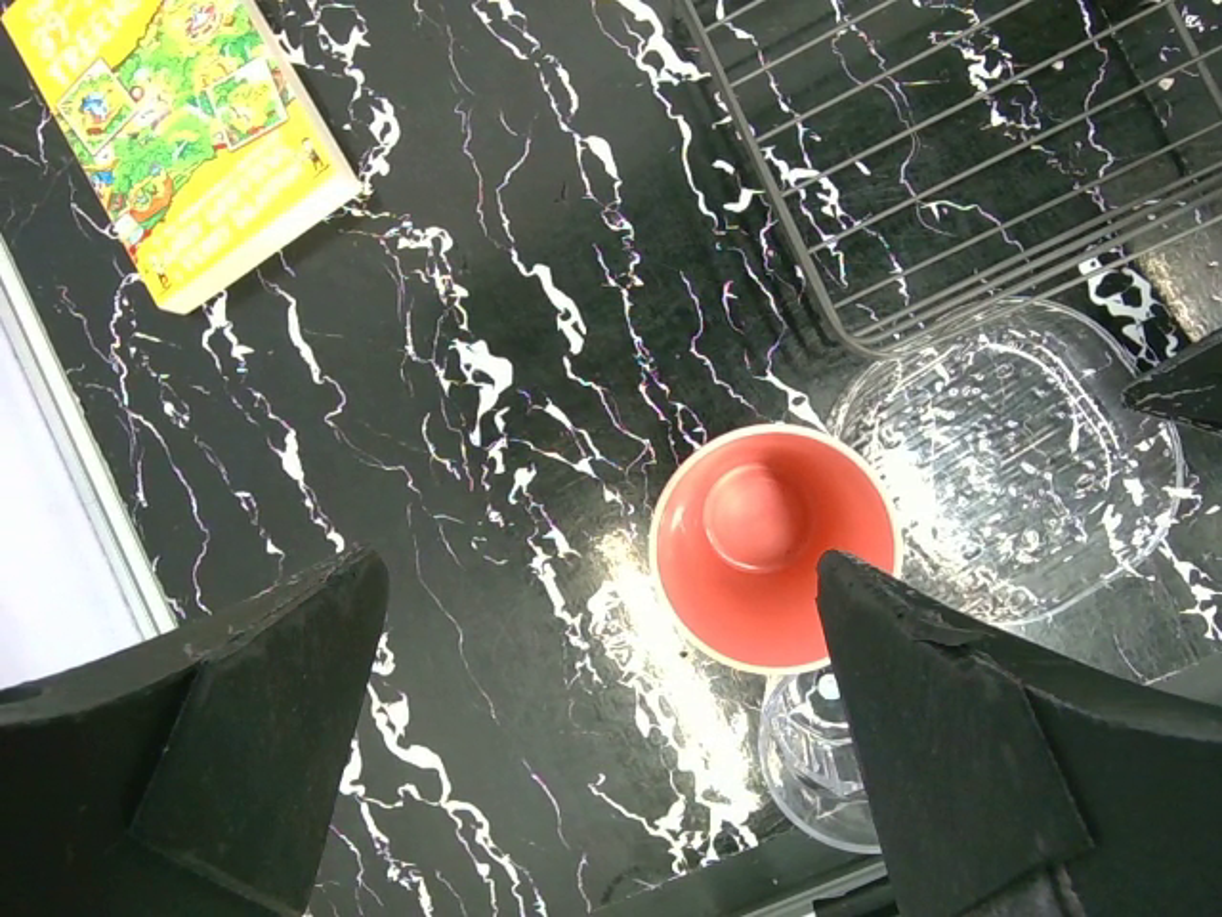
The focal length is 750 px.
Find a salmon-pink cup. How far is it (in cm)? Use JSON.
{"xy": [774, 495], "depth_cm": 37.9}
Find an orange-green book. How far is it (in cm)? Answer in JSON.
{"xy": [201, 142], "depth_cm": 40.4}
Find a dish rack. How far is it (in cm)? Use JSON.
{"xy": [974, 153], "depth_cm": 36.6}
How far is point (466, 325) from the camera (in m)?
0.408
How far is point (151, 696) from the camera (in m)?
0.073
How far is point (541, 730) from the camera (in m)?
0.405
